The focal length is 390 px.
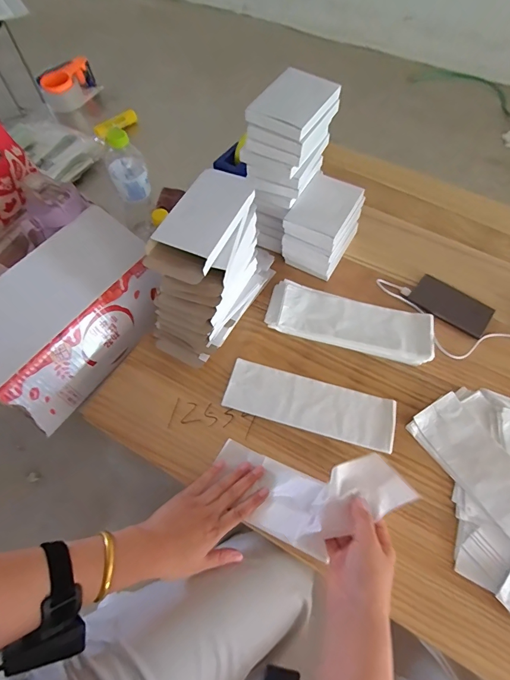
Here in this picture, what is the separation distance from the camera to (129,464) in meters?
1.018

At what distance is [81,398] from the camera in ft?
2.107

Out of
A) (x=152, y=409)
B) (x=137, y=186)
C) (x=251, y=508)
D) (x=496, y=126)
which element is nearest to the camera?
(x=251, y=508)

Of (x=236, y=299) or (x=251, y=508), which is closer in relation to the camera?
(x=251, y=508)

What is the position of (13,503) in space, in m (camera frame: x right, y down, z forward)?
(-0.642, 0.436, 1.041)

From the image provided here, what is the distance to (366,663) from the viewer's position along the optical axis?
32.5cm

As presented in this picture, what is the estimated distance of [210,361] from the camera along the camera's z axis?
61.2 cm

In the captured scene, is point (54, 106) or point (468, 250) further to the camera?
point (54, 106)

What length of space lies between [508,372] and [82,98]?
122.7cm

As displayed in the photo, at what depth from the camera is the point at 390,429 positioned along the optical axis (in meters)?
0.565

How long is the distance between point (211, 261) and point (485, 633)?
0.548 metres

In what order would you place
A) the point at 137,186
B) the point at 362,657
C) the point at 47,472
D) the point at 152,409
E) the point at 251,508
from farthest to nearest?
the point at 47,472 > the point at 137,186 > the point at 152,409 > the point at 251,508 > the point at 362,657

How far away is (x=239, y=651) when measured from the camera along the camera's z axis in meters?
0.444

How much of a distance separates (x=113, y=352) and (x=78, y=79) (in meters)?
0.848

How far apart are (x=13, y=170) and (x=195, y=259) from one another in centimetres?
50.1

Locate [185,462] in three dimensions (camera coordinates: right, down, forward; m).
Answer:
(-0.098, 0.171, 0.546)

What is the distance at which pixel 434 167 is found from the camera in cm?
166.6

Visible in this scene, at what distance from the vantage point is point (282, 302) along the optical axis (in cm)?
64.8

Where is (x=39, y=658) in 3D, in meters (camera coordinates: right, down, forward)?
(-0.202, 0.299, 0.367)

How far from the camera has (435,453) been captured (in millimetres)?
552

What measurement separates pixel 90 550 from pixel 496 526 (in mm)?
489

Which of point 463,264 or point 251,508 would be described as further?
point 463,264

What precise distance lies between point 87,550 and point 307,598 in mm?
282
